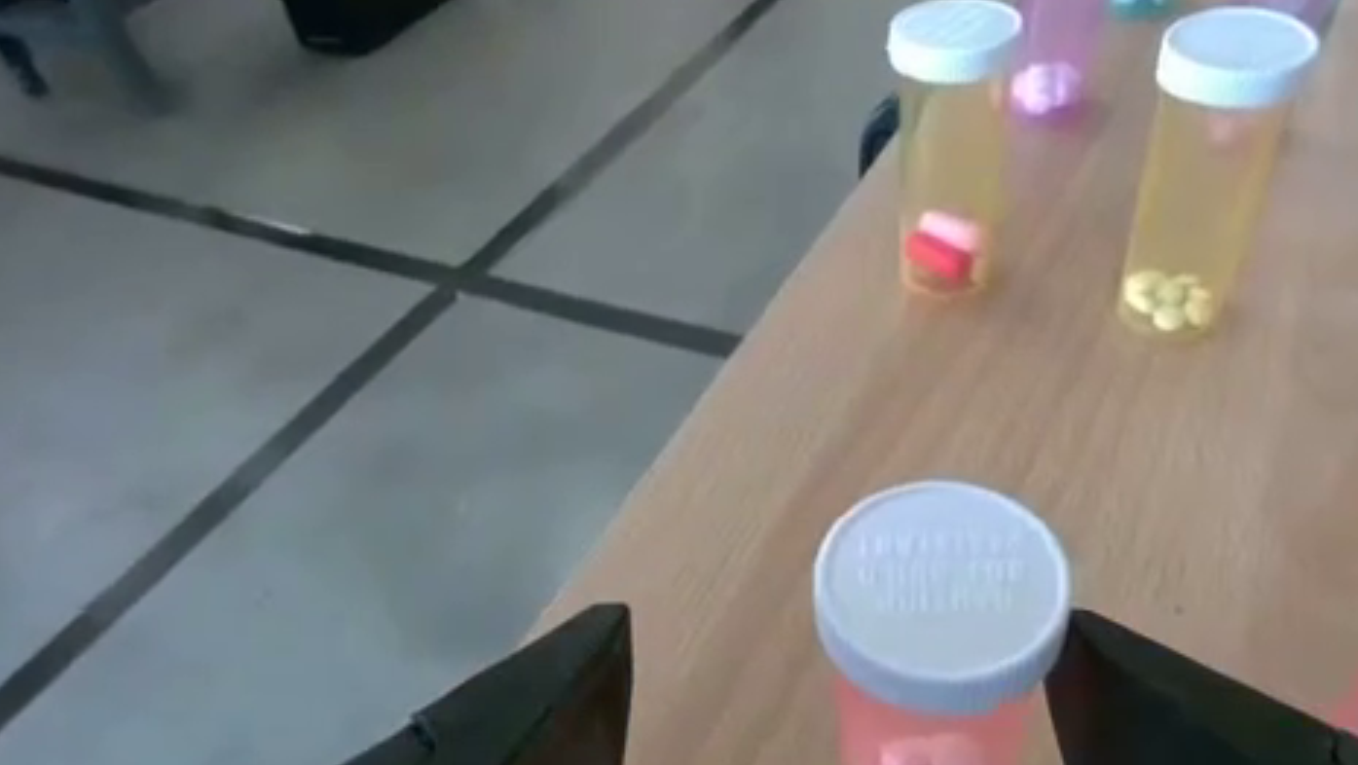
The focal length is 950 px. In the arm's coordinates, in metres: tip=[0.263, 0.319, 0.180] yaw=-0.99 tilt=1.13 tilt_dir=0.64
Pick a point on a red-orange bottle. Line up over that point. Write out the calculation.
Red-orange bottle: at (938, 681)
Spot straight below the gripper: (858, 654)
Error right in the picture: about 0.008 m
Error up in the picture: about -0.014 m
Picture right, in the arm's axes = (cos(yaw), sin(yaw)) = (cos(-0.99), sin(-0.99)) = (0.549, -0.836)
Picture up, in the arm's axes = (-sin(yaw), cos(yaw)) = (0.836, 0.549)
Move = error right * picture right + error up * picture up = 0.008 * (0.549, -0.836) + (-0.014) * (0.836, 0.549) = (-0.007, -0.014) m
Target = tip + move = (0.263, 0.319) + (-0.007, -0.014) = (0.256, 0.305) m
Distance to move = sqrt((-0.007)^2 + (-0.014)^2) = 0.016 m
Lined up already (within 0.02 m)? 0.016 < 0.02, so yes
